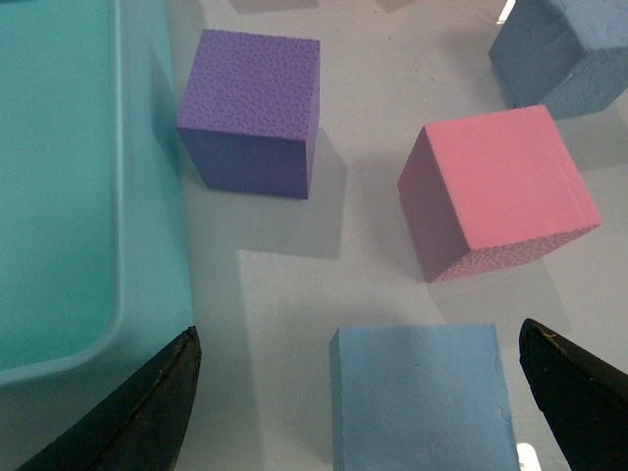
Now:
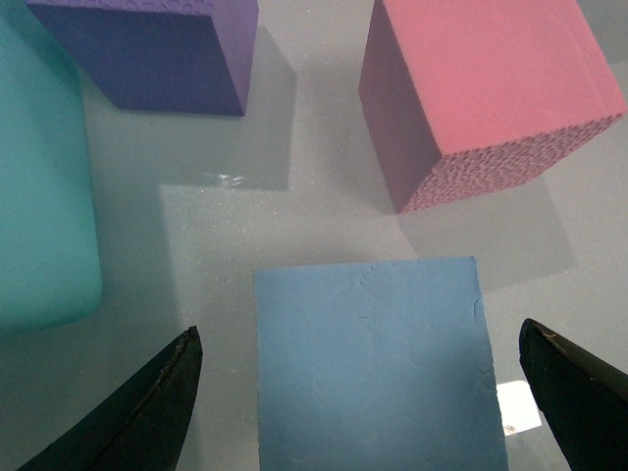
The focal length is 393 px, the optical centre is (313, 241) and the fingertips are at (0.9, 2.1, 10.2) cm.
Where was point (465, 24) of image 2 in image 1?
[486, 155]
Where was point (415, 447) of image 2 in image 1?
[454, 462]
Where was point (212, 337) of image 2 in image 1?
[282, 376]
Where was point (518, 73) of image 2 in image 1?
[524, 192]
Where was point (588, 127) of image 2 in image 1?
[574, 232]
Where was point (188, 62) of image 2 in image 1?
[278, 165]
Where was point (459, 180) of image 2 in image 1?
[479, 262]
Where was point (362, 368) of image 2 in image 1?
[416, 402]
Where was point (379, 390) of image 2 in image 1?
[428, 418]
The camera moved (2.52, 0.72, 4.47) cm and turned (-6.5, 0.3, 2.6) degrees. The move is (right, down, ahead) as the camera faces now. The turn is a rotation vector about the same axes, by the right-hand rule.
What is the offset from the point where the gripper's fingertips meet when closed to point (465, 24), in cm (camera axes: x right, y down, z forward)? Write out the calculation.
In image 1: (486, 155)
Lens distortion: small
Corrected for the turn = (486, 155) rotated by (6.5, -0.3, -2.6) degrees = (484, 99)
Parallax in y = 99 - 24 = 75 px
Pixels from centre = 99 - 241 = -142 px
Depth = (focal length × move down - pixels from centre × move ahead) / parallax = (393 × 0.72 - (-142) × 4.47) / 75 = (282.96 - (-634.74)) / 75 = 917.7 / 75 = 12.2 cm
Right of the camera = (x - centre x) × depth / focal length = (465 - 313) × 12.2 / 393 = 4.7 cm
Down from the camera = (y - centre y) × depth / focal length = (24 - 241) × 12.2 / 393 = -6.7 cm
From the fingertips = (right, down, depth) - fingertips = (4.7, -6.7, 12.2) - (0.9, 2.1, 10.2) = (3.8, -8.8, 2.0) cm
Would closing now pinch that exact spot? no
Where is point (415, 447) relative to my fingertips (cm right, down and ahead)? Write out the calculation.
In image 1: (454, 462)
Lens distortion: small
Corrected for the turn = (454, 462) rotated by (6.5, -0.3, -2.6) degrees = (453, 400)
Parallax in y = 400 - 447 = -47 px
Pixels from centre = 400 - 241 = 159 px
Depth = (focal length × move down - pixels from centre × move ahead) / parallax = (393 × 0.72 - 159 × 4.47) / (-47) = (282.96 - 710.73) / (-47) = -427.77 / (-47) = 9.1 cm
Right of the camera = (x - centre x) × depth / focal length = (415 - 313) × 9.1 / 393 = 2.4 cm
Down from the camera = (y - centre y) × depth / focal length = (447 - 241) × 9.1 / 393 = 4.8 cm
From the fingertips = (right, down, depth) - fingertips = (2.4, 4.8, 9.1) - (0.9, 2.1, 10.2) = (1.5, 2.7, -1.1) cm
Would closing now pinch that exact spot? maybe
